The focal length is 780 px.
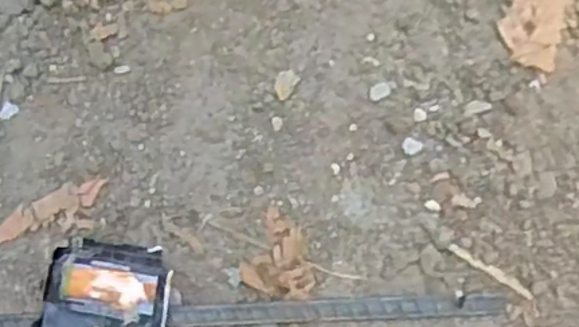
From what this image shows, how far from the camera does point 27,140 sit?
0.500 m

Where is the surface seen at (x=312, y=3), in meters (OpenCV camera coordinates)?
(0.013, -0.102, 0.518)

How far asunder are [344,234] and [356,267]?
2.1 centimetres

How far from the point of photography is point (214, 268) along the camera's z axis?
19.74 inches

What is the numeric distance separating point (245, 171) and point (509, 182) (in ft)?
0.528

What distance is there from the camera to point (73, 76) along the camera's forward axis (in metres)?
0.503

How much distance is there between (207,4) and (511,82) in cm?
19.4

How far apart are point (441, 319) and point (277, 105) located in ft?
0.546

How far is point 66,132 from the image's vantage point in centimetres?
49.9

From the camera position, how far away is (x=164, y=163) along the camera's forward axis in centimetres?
50.2

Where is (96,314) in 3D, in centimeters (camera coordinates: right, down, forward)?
(-12.0, 9.4, 47.1)

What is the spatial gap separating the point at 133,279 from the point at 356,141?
0.541 ft

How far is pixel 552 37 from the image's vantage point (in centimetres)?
52.7

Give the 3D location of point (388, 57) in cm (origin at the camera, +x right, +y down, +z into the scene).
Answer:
(6.0, -6.6, 51.6)

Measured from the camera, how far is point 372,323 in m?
0.501

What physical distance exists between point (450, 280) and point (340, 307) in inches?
2.73

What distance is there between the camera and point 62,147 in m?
0.498

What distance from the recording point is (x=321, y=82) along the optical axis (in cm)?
50.8
